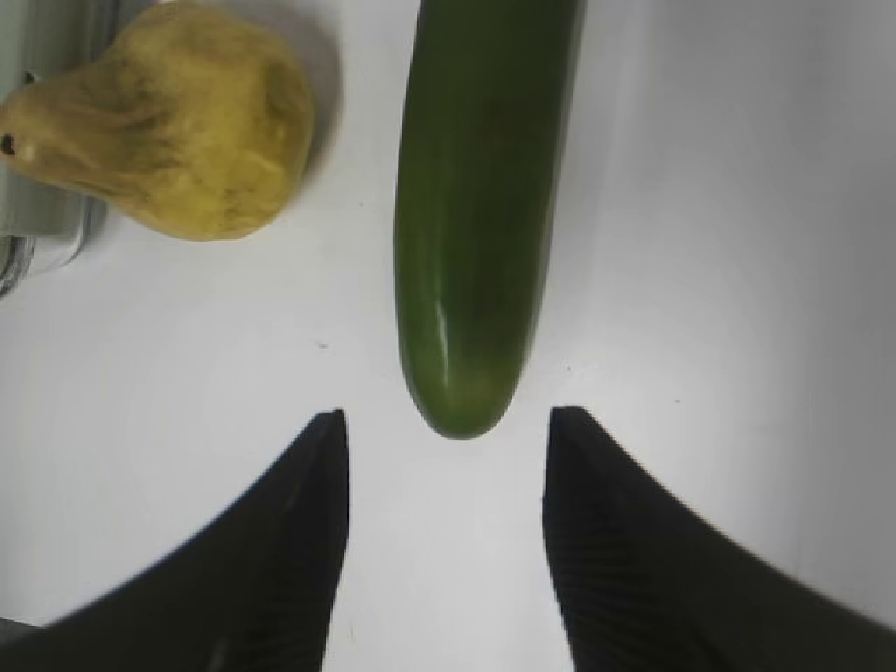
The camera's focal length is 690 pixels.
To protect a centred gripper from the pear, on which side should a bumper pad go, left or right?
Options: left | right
left
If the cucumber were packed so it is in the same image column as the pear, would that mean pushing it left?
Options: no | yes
yes
